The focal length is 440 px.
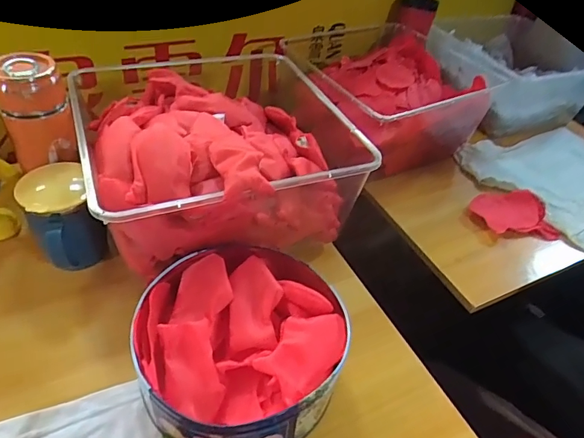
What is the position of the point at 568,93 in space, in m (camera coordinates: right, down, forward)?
(0.504, -0.229, 0.809)

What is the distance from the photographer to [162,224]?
0.44 m

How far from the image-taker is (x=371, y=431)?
1.382 ft

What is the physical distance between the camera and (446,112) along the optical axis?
0.71 metres

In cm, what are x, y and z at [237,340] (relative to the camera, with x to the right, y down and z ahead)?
(-5.1, 11.4, 41.6)

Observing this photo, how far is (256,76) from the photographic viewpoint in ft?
2.80

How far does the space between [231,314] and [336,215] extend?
18.6 cm

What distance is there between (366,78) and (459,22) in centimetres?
29.6

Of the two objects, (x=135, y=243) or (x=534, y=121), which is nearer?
(x=135, y=243)

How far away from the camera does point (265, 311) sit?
0.43m

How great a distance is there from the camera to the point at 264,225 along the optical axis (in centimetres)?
48.8

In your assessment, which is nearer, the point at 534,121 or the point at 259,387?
the point at 259,387

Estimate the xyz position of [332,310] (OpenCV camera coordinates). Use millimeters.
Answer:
(39, 89, 430)

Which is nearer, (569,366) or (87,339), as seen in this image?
(87,339)

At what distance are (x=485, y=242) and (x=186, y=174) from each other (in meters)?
0.46

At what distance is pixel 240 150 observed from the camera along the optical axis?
43.7 centimetres

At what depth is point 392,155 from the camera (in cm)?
71.2

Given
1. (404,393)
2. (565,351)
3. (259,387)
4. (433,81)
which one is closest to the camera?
(259,387)

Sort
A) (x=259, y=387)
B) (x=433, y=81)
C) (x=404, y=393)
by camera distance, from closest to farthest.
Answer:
(x=259, y=387) < (x=404, y=393) < (x=433, y=81)

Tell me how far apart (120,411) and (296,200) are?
273mm

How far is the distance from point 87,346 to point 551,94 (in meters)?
0.84

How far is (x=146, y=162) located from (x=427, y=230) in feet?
1.39

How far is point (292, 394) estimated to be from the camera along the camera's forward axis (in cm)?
35.9
